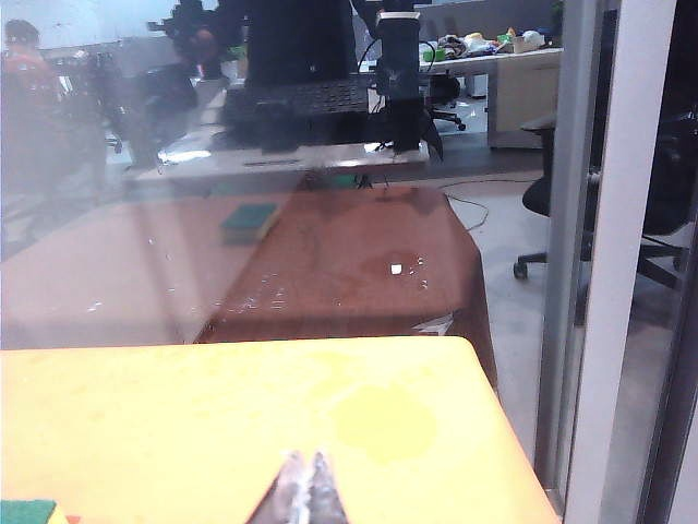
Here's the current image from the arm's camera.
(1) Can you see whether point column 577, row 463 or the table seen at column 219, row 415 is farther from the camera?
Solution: Point column 577, row 463.
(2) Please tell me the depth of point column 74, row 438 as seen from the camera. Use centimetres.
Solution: 41.7 cm.
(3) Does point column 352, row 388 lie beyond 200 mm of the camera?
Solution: Yep.
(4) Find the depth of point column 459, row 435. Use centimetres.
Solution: 38.4 cm.
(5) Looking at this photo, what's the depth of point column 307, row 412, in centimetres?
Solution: 42.2 cm.
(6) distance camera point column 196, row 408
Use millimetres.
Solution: 439 mm.
